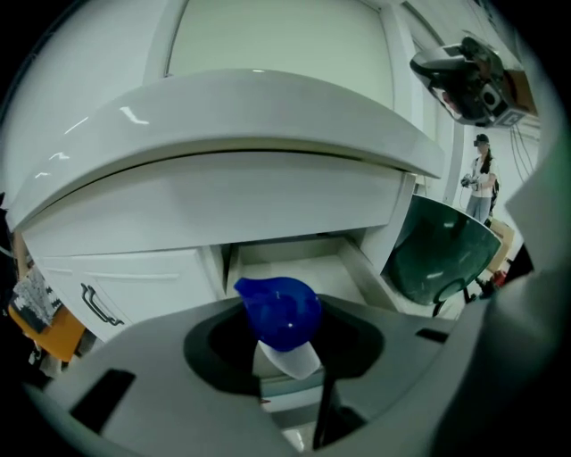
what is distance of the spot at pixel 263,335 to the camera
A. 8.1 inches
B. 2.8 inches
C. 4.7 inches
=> B
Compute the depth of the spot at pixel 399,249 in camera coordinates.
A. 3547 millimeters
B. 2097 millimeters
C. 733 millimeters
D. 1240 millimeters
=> C
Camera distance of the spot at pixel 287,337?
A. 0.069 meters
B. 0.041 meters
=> A
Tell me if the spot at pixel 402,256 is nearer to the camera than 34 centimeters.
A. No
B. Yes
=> A
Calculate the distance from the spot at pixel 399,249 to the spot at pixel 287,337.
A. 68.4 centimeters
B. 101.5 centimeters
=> B
